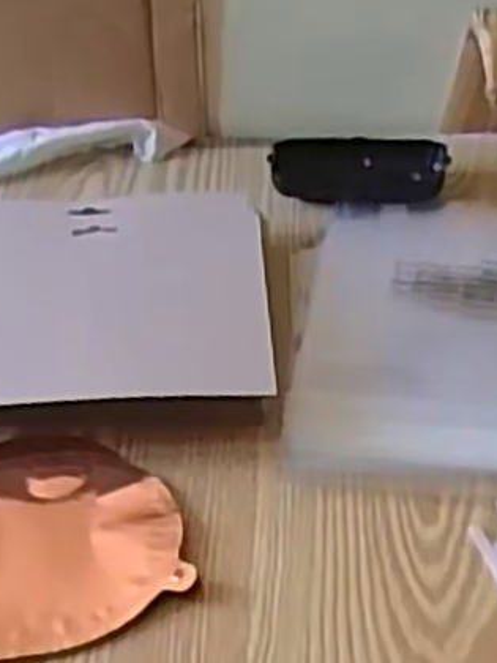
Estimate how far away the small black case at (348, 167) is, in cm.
75.0
